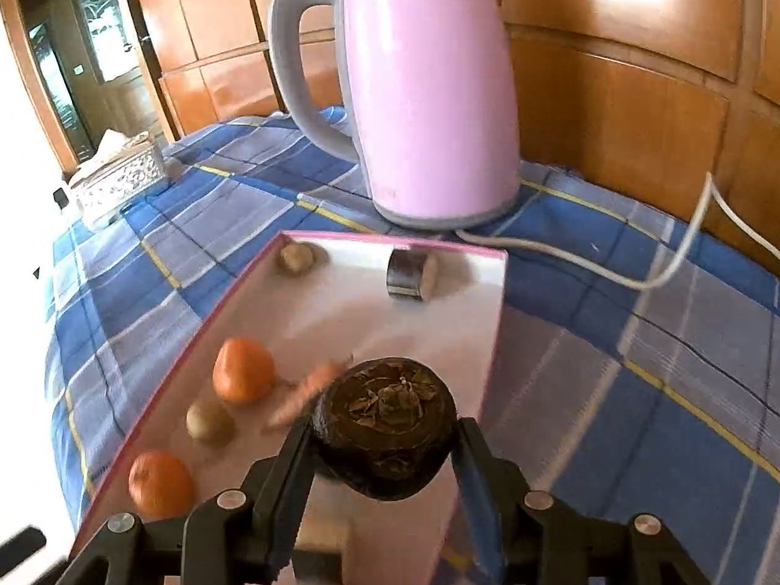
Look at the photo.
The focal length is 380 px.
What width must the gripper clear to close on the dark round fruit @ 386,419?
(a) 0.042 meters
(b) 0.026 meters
a
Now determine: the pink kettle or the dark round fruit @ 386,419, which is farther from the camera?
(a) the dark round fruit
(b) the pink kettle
b
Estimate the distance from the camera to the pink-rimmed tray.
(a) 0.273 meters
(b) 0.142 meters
a
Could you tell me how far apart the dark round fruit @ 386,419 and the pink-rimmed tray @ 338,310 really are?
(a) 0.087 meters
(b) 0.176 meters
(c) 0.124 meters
b
